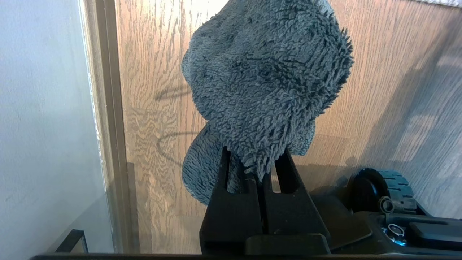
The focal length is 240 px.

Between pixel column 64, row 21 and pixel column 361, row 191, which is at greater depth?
pixel column 361, row 191

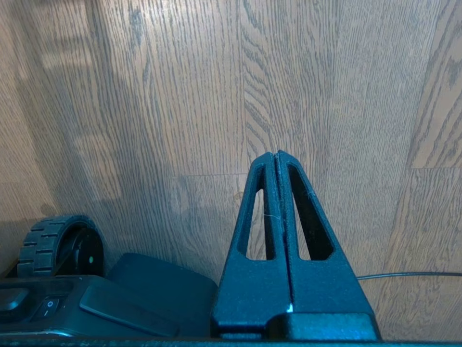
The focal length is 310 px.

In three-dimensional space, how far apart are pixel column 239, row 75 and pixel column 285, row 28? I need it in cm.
~8.5cm

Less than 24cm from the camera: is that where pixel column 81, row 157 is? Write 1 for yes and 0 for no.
0

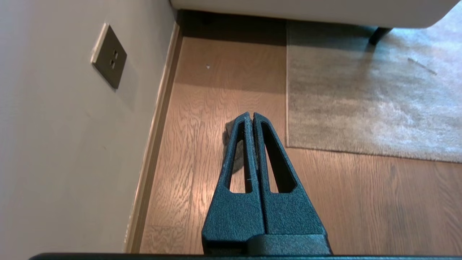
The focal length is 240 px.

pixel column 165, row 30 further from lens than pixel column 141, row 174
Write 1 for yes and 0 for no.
1

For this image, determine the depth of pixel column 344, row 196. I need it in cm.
~71.2cm

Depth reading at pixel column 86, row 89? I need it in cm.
~37.6cm

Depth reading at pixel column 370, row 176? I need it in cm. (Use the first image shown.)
~50.6cm

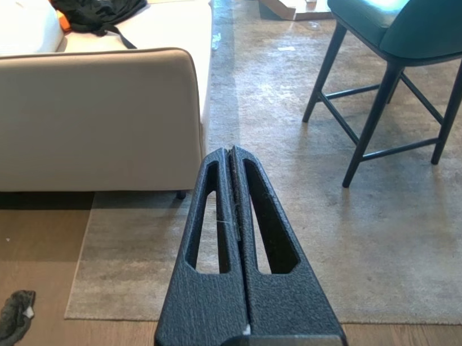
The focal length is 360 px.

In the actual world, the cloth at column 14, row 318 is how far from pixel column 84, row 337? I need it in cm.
~23.1cm

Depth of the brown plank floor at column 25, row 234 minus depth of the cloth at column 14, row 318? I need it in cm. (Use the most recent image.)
~19.7cm

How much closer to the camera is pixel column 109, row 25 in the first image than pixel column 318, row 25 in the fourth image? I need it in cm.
167.4cm

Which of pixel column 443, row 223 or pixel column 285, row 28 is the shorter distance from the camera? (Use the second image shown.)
pixel column 285, row 28

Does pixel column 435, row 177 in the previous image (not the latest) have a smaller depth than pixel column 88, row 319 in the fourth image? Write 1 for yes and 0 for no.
1

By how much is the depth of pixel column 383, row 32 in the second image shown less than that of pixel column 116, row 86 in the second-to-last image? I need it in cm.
7.7cm

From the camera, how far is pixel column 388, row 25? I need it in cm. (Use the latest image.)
~100.8cm

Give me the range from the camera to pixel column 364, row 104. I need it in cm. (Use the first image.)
~48.8cm

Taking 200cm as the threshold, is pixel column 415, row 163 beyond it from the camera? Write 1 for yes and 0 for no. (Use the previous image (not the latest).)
0

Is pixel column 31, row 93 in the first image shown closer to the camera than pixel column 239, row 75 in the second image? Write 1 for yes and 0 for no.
1

